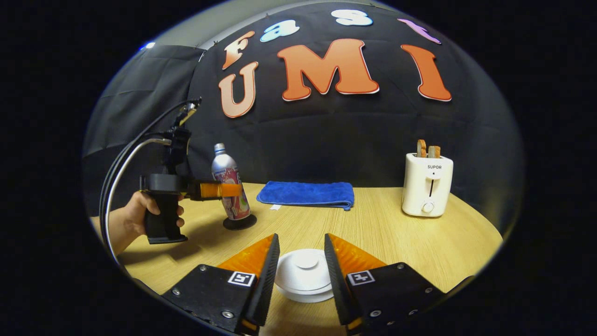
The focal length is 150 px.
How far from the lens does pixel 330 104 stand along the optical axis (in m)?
0.49

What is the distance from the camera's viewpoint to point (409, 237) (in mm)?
218

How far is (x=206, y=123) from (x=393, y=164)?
3.518ft

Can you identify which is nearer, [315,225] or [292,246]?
[292,246]

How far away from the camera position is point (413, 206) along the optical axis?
0.932 feet

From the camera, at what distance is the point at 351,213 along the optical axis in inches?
15.02

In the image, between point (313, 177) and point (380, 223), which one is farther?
point (313, 177)

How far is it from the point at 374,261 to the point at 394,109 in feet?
1.75

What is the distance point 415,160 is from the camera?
0.907 feet

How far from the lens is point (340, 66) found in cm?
41.3

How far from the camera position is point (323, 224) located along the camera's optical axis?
34.5 cm

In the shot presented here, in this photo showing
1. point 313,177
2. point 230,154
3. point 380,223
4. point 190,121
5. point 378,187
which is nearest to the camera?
point 380,223

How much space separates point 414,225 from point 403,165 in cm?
29.5

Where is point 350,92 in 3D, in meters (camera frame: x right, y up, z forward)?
(0.183, 0.326, 0.443)

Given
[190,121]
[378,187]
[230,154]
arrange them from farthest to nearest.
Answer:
[190,121] → [230,154] → [378,187]

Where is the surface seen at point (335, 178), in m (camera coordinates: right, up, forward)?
(0.146, -0.028, 0.593)

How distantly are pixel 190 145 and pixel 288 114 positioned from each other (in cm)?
89.7

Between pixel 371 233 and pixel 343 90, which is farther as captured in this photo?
pixel 343 90

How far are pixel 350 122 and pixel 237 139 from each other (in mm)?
570

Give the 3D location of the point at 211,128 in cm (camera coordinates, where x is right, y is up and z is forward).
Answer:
(-56.3, 31.6, 78.8)

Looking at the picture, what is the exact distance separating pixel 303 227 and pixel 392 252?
21.4 cm

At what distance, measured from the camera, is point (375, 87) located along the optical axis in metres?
0.40

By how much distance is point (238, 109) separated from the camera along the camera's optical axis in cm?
66.4
